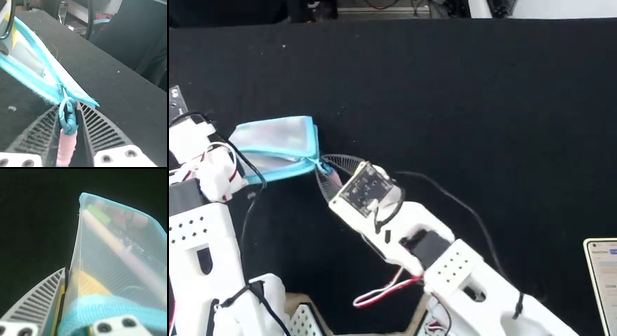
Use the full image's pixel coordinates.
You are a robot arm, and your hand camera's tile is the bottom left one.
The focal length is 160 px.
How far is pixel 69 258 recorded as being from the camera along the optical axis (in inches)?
9.23

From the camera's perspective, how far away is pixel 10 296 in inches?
8.82

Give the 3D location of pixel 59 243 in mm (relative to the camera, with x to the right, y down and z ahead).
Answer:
(-37, -14, 235)

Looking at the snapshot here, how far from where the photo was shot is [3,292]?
0.224m

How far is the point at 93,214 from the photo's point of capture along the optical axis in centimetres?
23.4

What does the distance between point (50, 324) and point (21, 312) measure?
0.055 ft

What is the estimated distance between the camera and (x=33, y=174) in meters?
0.235

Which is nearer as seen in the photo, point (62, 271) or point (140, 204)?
point (62, 271)

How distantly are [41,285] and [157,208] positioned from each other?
223 millimetres

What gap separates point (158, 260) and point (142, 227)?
0.054 m

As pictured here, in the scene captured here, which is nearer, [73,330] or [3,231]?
[73,330]

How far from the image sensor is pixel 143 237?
23.2 cm

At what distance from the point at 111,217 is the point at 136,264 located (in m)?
0.078

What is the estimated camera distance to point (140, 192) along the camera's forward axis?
9.81 inches

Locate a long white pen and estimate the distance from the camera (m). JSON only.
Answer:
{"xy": [129, 256], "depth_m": 0.215}

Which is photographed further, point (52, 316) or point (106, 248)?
point (106, 248)

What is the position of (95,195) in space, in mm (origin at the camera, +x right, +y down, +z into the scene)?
(19, -89, 244)

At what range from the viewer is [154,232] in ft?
0.770
